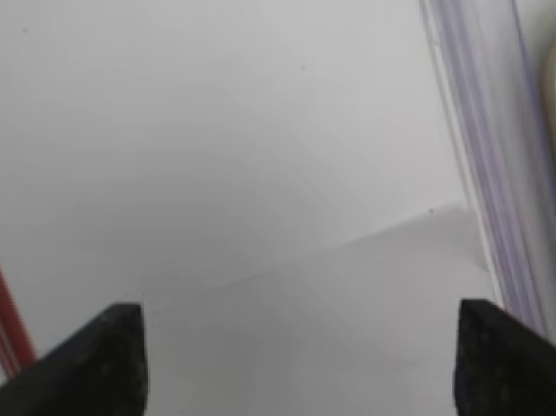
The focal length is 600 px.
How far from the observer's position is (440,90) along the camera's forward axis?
19.4 centimetres

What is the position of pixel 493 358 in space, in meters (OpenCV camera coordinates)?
(0.036, 0.025, 0.100)

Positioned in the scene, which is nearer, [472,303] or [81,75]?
[472,303]

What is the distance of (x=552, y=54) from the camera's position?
18.2 cm

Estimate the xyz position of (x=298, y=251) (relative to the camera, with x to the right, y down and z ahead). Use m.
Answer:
(0.007, 0.015, 0.201)

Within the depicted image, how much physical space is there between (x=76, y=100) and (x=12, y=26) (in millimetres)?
27

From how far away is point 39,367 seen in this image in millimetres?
92

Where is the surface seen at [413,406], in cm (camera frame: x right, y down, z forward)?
(4.9, 7.2, 21.6)

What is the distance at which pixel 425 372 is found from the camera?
0.213 metres

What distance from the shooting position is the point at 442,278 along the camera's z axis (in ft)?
0.679

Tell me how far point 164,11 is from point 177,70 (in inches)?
0.69

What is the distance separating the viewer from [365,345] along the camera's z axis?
209 millimetres

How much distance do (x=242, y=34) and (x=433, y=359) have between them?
129mm

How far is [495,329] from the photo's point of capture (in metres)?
0.100

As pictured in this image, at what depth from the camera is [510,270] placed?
0.680 feet

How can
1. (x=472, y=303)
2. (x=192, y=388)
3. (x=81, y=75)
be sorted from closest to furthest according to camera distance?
(x=472, y=303) → (x=81, y=75) → (x=192, y=388)

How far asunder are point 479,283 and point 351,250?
4.8 centimetres

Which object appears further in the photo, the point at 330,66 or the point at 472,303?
the point at 330,66

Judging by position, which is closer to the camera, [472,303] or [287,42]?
[472,303]

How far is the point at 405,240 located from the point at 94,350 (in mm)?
129

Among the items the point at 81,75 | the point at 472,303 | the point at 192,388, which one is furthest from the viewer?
the point at 192,388

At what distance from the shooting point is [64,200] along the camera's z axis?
191mm

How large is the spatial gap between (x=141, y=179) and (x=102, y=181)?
0.012 meters
